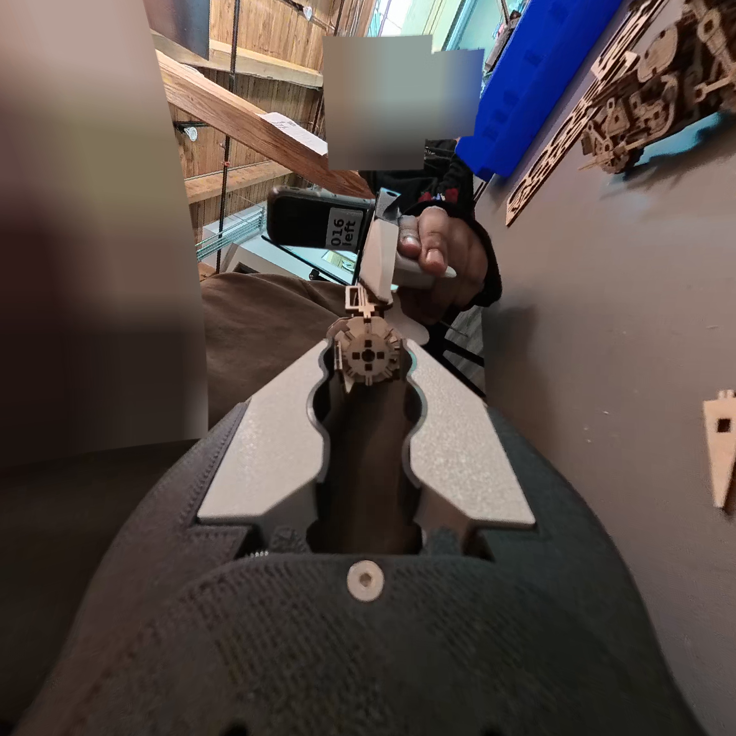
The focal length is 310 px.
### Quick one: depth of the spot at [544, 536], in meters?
0.06 meters

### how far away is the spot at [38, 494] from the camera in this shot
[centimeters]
19 centimeters

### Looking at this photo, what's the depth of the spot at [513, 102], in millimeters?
465 millimeters

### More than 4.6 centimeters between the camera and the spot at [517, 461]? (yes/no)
Yes

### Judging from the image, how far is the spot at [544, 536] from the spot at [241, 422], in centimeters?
8 centimeters

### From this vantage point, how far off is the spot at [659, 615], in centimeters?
9 centimeters

